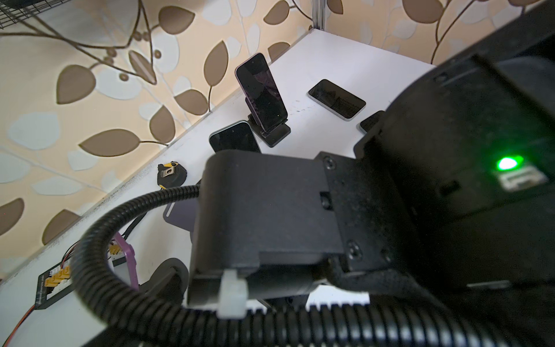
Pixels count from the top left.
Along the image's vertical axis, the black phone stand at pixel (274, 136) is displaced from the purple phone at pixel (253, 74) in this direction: down.
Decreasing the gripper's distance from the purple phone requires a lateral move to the left.
